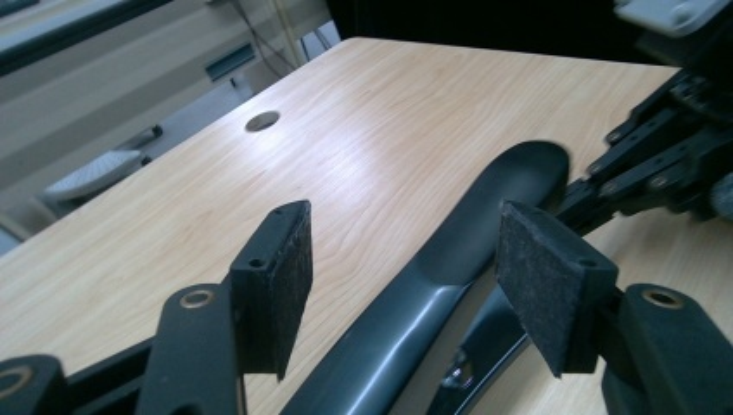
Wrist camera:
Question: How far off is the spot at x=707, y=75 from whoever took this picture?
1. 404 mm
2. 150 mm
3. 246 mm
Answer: 2. 150 mm

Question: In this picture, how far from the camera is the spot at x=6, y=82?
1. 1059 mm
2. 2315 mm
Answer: 1. 1059 mm

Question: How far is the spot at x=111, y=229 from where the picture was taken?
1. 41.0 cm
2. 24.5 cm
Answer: 1. 41.0 cm

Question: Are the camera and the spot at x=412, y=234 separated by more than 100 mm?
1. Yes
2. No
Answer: 1. Yes

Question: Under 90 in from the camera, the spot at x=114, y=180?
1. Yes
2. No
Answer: 1. Yes

